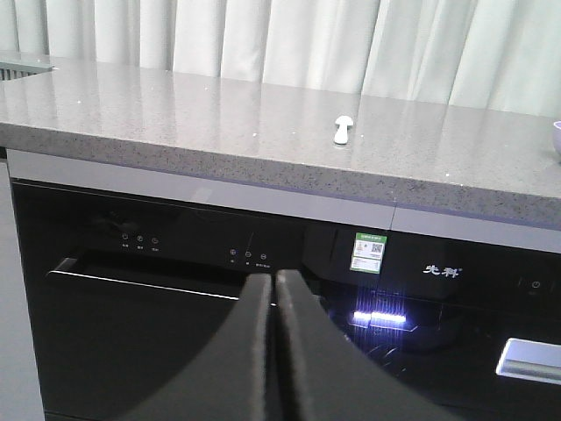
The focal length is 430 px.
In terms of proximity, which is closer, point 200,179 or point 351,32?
point 200,179

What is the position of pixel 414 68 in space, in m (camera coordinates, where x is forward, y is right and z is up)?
(1.154, 0.383, 0.324)

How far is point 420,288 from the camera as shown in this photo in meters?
0.673

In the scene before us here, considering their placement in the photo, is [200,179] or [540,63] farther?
[540,63]

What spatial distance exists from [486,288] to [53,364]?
759 millimetres

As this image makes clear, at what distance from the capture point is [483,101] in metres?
1.145

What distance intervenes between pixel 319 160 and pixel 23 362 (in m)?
0.672

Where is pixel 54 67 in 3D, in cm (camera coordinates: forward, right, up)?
(110.5, -53.5, 31.1)

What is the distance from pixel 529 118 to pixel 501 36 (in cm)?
21.4

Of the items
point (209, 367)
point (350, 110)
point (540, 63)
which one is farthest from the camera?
point (540, 63)

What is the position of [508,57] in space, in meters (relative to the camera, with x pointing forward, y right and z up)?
(1.121, 0.612, 0.343)

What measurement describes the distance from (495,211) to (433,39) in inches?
26.09

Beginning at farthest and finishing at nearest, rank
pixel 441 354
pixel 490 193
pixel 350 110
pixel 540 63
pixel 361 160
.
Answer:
pixel 540 63
pixel 350 110
pixel 441 354
pixel 361 160
pixel 490 193

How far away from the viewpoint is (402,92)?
3.866 feet

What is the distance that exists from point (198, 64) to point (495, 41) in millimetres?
768

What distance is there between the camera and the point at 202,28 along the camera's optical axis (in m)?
1.184

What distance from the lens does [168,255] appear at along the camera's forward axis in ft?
2.315

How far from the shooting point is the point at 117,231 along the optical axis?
698 mm

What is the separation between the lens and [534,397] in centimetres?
72.5

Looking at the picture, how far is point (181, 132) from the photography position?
69.2 centimetres

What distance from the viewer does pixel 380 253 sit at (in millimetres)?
658

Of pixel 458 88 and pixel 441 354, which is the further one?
pixel 458 88

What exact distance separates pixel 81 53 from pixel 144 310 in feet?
2.908
